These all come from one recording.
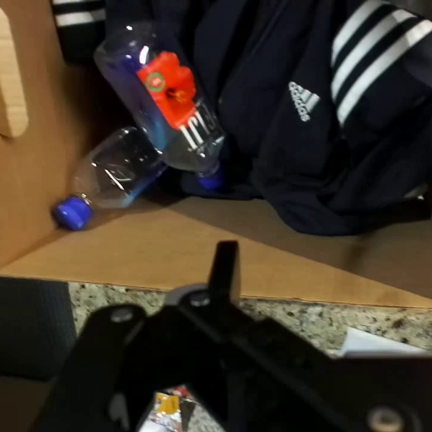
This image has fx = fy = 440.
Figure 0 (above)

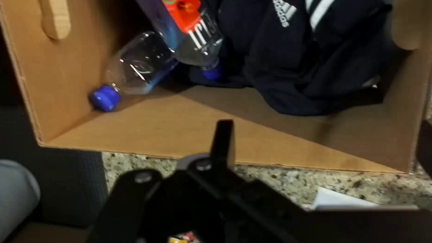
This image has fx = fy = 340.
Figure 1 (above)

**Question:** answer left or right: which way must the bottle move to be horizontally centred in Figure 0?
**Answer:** right

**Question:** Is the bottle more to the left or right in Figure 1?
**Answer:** left

